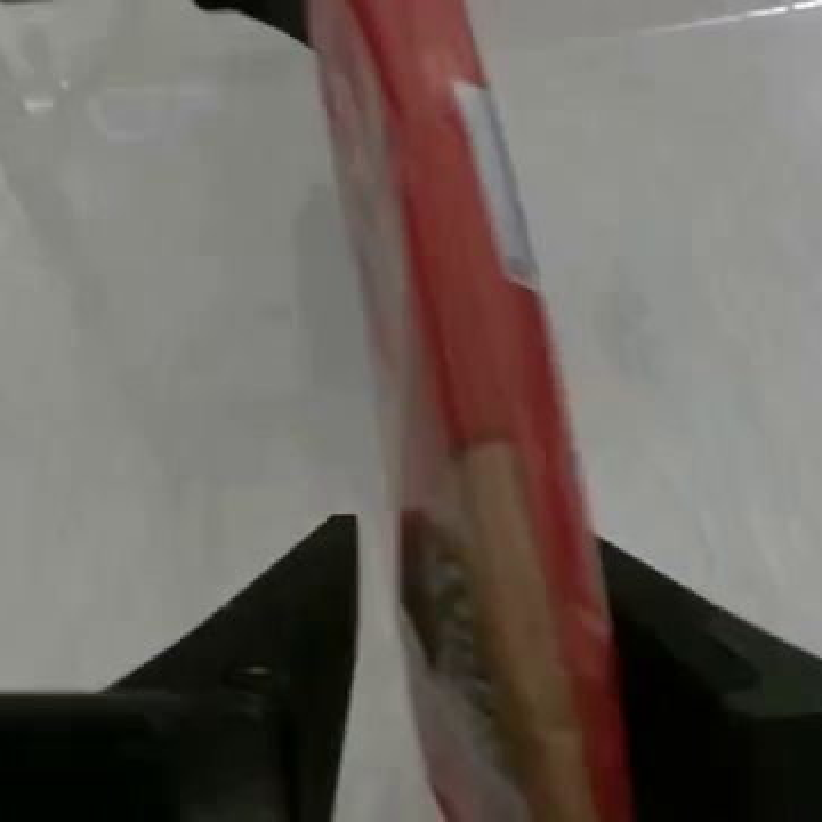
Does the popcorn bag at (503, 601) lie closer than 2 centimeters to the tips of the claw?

Nope.

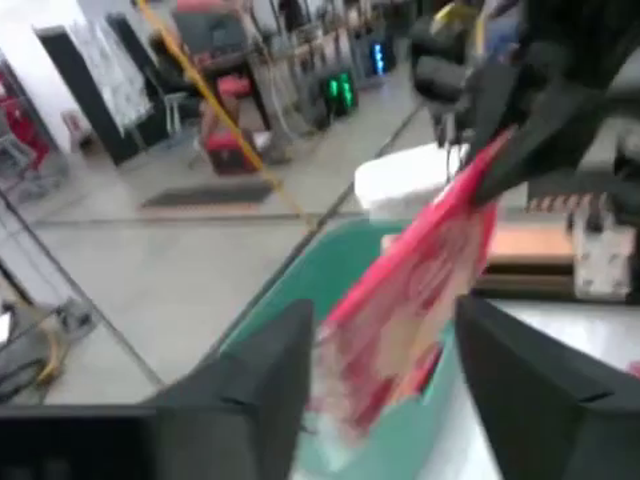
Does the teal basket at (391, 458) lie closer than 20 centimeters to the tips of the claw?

Nope.

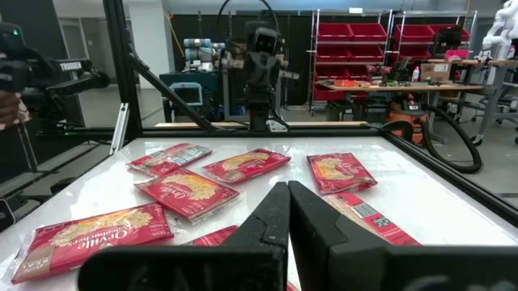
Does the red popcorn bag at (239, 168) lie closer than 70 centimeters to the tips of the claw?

Yep.

